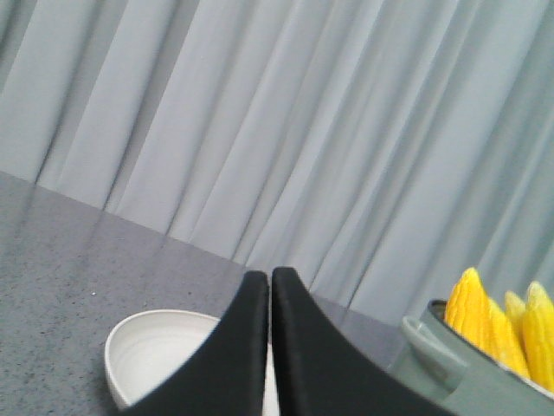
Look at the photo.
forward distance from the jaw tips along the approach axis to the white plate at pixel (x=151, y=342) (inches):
8
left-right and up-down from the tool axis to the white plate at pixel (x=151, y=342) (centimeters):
10 left; 20 down
